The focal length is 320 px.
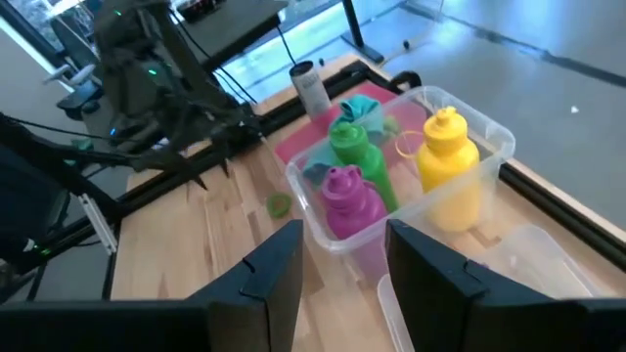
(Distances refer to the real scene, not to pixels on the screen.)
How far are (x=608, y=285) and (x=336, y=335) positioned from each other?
32.4 centimetres

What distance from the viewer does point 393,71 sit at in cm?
243.8

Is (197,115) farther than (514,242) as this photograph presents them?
Yes

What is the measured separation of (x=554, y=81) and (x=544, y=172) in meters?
0.693

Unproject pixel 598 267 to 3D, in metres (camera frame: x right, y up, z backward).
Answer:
(0.327, -0.105, -0.369)

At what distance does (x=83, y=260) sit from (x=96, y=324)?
2.842m

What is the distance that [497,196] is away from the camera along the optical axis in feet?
1.564

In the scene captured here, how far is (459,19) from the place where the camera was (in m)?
2.624

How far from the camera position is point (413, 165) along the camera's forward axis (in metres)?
0.573

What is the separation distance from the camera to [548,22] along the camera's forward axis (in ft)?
7.105

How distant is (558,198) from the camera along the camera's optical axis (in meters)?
0.424

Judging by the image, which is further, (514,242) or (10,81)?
(10,81)

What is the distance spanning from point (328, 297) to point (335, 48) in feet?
9.399

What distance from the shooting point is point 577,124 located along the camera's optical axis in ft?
5.078

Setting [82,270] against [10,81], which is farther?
[10,81]

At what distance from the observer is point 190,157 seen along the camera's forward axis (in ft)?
2.788

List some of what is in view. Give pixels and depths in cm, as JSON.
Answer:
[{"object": "grey metal cylinder", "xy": [311, 86], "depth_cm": 65.2}]

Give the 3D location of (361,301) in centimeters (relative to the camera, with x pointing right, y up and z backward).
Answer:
(6.0, -17.4, -44.5)
